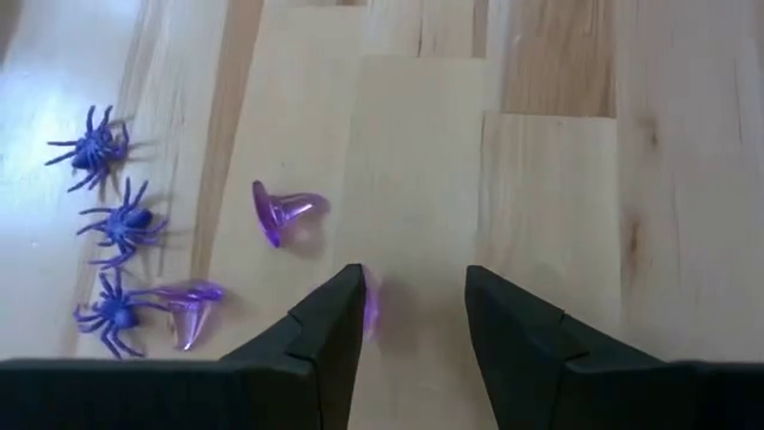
1. When packing items in order from the camera's right side to its left side, would the gripper be packed after the tiny purple spider-like decoration at [112, 317]?
no
2. If this photo were printed and then turned round through a full circle, which side would the glossy purple spider at [99, 149] be on, left or right?
left
